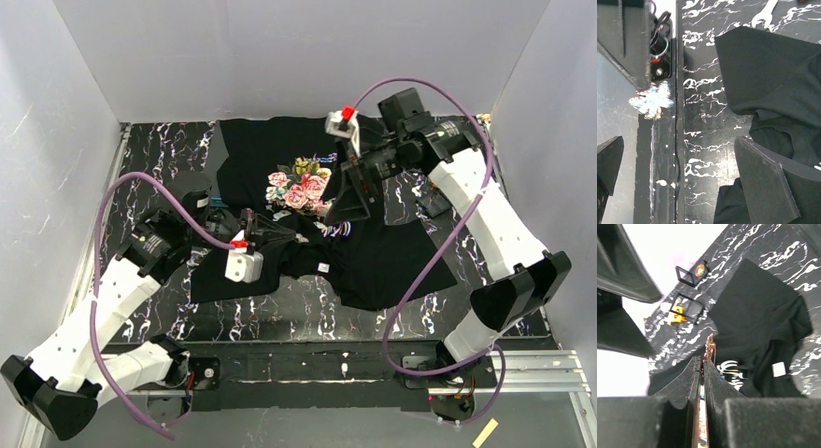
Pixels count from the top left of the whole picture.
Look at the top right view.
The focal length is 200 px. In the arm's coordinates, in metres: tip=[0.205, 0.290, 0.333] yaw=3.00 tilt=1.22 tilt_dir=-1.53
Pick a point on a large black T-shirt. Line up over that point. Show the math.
Large black T-shirt: pixel (781, 89)
Going straight down, the gripper lands at: (744, 163)
Error right in the picture ≈ 0.093 m
Error up in the picture ≈ 0.145 m
Picture right, in the arm's axes = (cos(yaw), sin(yaw)) = (cos(3.00), sin(3.00)) = (-0.990, 0.141)
Picture up, in the arm's axes = (-sin(yaw), cos(yaw)) = (-0.141, -0.990)
Move = error right × picture right + error up × picture up = 0.093 × (-0.990, 0.141) + 0.145 × (-0.141, -0.990) = (-0.113, -0.130) m
Target = tip + move = (0.205, 0.290) + (-0.113, -0.130) = (0.092, 0.160) m
Distance to move = √((-0.113)² + (-0.130)²) = 0.172 m
Lined up before moving (within 0.02 m)? 0.172 ≥ 0.02, so no
